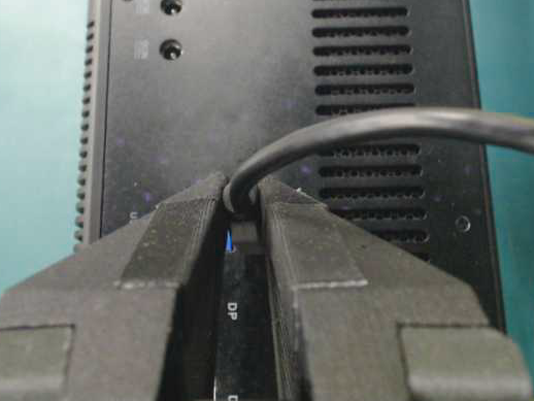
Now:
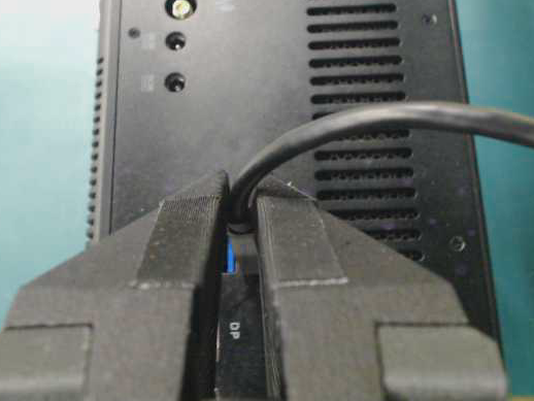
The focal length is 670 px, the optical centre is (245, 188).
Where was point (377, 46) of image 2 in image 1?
[384, 16]
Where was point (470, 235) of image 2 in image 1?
[476, 215]
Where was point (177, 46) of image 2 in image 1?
[173, 11]
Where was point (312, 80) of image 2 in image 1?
[315, 51]
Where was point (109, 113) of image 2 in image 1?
[101, 81]
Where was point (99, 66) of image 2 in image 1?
[89, 30]
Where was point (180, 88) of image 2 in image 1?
[176, 55]
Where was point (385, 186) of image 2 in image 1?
[389, 162]
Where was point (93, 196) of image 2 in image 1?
[83, 169]
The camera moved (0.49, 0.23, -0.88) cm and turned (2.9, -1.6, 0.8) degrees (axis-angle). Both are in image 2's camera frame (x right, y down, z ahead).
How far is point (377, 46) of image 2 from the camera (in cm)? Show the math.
In image 1: (384, 16)
Lens distortion: small
With the camera's turn undone = (384, 16) rotated by (-2.9, 1.6, -0.8) degrees = (400, 49)
Shift in x = 400 - 377 = 23 px
Pixels from centre = 400 - 245 = 155 px
Depth = (focal length * move right - pixels from centre * move ahead) / shift = (670 * 0.49 - 155 * (-0.88)) / 23 = (328.3 - (-136.4)) / 23 = 464.7 / 23 = 20.2 cm
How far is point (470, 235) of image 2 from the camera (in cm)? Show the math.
In image 1: (476, 215)
Lens distortion: small
With the camera's turn undone = (476, 215) rotated by (-2.9, 1.6, -0.8) degrees = (499, 246)
Shift in x = 499 - 470 = 29 px
Pixels from centre = 499 - 245 = 254 px
Depth = (focal length * move right - pixels from centre * move ahead) / shift = (670 * 0.49 - 254 * (-0.88)) / 29 = (328.3 - (-223.52)) / 29 = 551.82 / 29 = 19.0 cm
